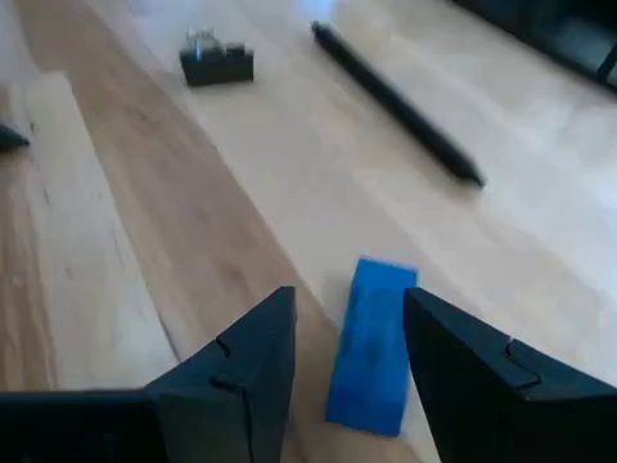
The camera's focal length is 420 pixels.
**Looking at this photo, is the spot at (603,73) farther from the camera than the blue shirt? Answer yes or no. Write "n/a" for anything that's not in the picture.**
n/a

**Judge whether the spot at (437,381) lies more than 40 millimetres away from the camera. Answer yes or no.**
yes

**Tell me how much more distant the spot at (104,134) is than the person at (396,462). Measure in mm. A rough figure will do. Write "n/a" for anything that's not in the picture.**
n/a

**In this image, which is closer: the small blue block or the spot at (379,203)? Write "n/a" for anything that's not in the picture.**
the small blue block

**How far away does the spot at (465,76) sit from the point where this was shot (mm)? A rough figure will do.**
231 millimetres

**Locate a binder clip with one point. Write "n/a" for anything that's not in the picture.**
(214,61)

